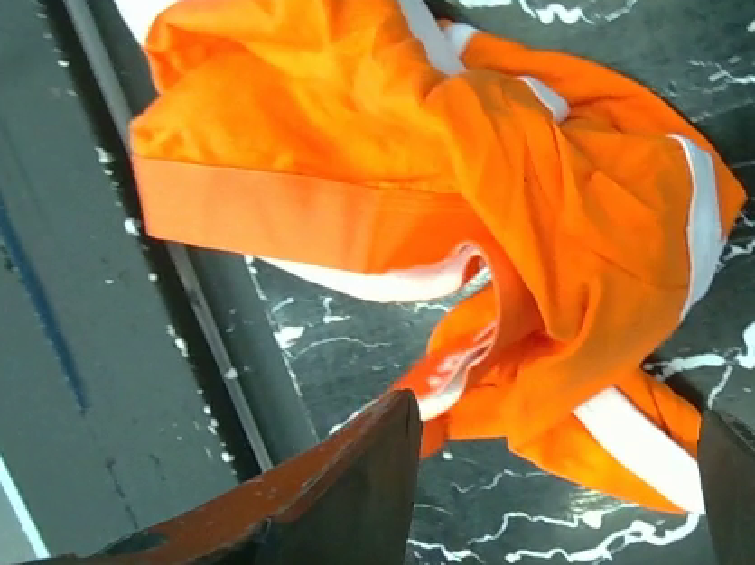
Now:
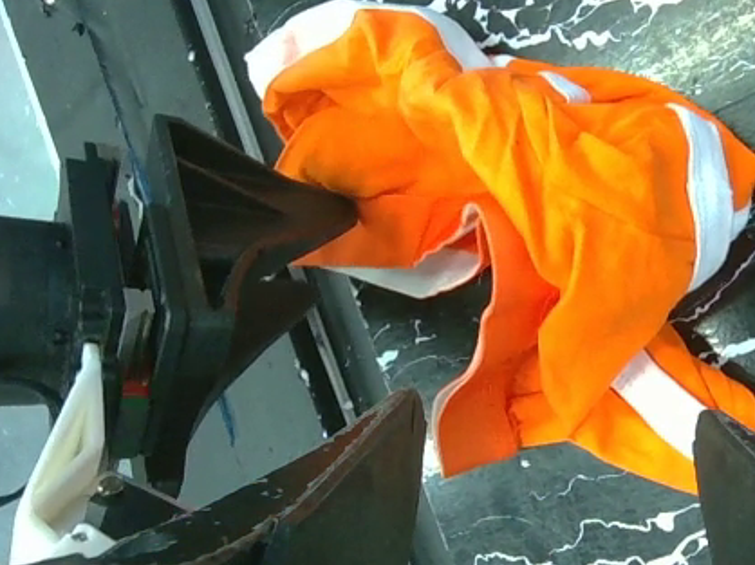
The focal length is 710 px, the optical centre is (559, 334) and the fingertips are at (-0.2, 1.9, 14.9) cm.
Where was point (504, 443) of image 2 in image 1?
[431, 440]
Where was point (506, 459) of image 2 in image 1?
[431, 452]
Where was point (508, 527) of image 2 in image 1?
[425, 516]
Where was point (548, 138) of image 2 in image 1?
[561, 178]
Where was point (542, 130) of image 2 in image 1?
[553, 168]
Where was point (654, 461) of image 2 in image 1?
[597, 471]
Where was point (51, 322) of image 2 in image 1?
out of view
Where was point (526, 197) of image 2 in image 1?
[539, 248]
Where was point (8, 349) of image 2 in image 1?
out of view
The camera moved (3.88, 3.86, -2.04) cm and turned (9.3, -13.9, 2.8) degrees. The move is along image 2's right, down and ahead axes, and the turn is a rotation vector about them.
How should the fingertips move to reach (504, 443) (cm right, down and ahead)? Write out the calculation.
Match in image 1: (431, 440)
Lens distortion: small
Without the rotation = (431, 440) rotated by (-9.3, 13.9, -2.8) degrees = (612, 562)
Disparity in y = 562 - 443 = 119 px
Pixels from centre = 562 - 334 = 228 px
Depth = (focal length * move down - pixels from centre * move ahead) / disparity = (710 * 3.86 - 228 * (-2.04)) / 119 = (2740.6 - (-465.12)) / 119 = 3205.72 / 119 = 26.9 cm
Right of the camera = (x - centre x) * depth / focal length = (504 - 559) * 26.9 / 710 = -2.1 cm
Down from the camera = (y - centre y) * depth / focal length = (443 - 334) * 26.9 / 710 = 4.1 cm
Offset = (right, down, depth) - fingertips = (-2.1, 4.1, 26.9) - (-0.2, 1.9, 14.9) = (-1.9, 2.2, 12.0) cm
If I closed now, would that point be between the fingertips? no
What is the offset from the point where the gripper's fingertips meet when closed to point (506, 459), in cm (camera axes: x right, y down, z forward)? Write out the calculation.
Match in image 1: (431, 452)
Lens distortion: small
Without the rotation = (431, 452) rotated by (-9.3, 13.9, -2.8) degrees = (612, 575)
Disparity in y = 575 - 459 = 116 px
Pixels from centre = 575 - 334 = 241 px
Depth = (focal length * move down - pixels from centre * move ahead) / disparity = (710 * 3.86 - 241 * (-2.04)) / 116 = (2740.6 - (-491.64)) / 116 = 3232.24 / 116 = 27.9 cm
Right of the camera = (x - centre x) * depth / focal length = (506 - 559) * 27.9 / 710 = -2.1 cm
Down from the camera = (y - centre y) * depth / focal length = (459 - 334) * 27.9 / 710 = 4.9 cm
Offset = (right, down, depth) - fingertips = (-2.1, 4.9, 27.9) - (-0.2, 1.9, 14.9) = (-1.9, 3.0, 13.0) cm
If I closed now, would that point be between the fingertips? no
